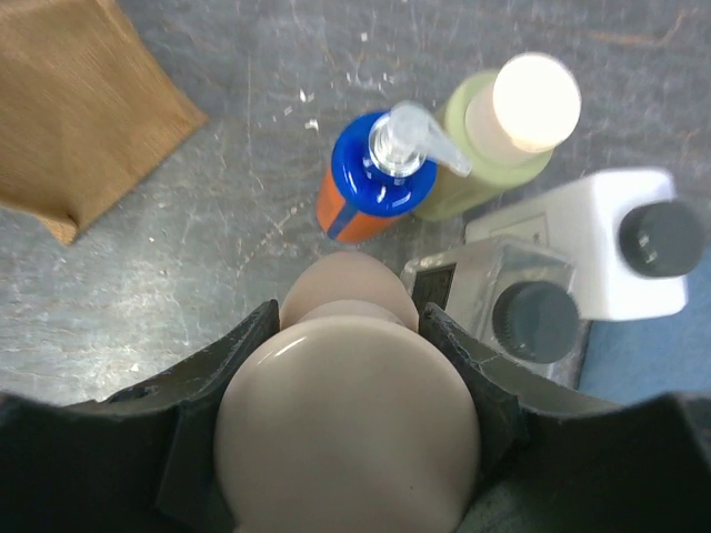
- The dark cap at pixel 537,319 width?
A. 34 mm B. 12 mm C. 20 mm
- A. 34 mm
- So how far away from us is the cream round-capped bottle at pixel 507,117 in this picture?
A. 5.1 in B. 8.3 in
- B. 8.3 in
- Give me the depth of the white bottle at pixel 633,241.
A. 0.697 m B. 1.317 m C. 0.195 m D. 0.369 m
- C. 0.195 m
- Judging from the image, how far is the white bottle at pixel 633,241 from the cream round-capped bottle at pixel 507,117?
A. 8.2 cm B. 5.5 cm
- A. 8.2 cm
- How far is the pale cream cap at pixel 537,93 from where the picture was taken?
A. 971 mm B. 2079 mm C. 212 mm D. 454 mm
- C. 212 mm
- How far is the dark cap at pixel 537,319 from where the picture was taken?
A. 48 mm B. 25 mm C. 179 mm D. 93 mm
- C. 179 mm
